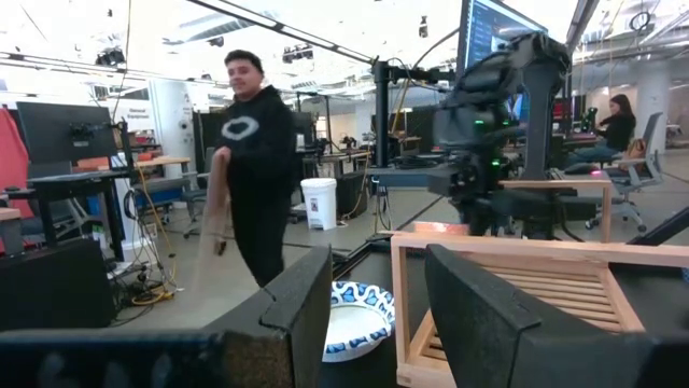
- Report the depth value at point <104, 55>. No need to be exact.
- 16 feet
- Report the depth value at point <67, 192>. No need to be exact.
- 9 feet
- Report the depth value at point <279, 70>. No need to be exact.
- 19 feet
- Report the depth value at point <351, 166>. No need to be exact.
- 17 feet
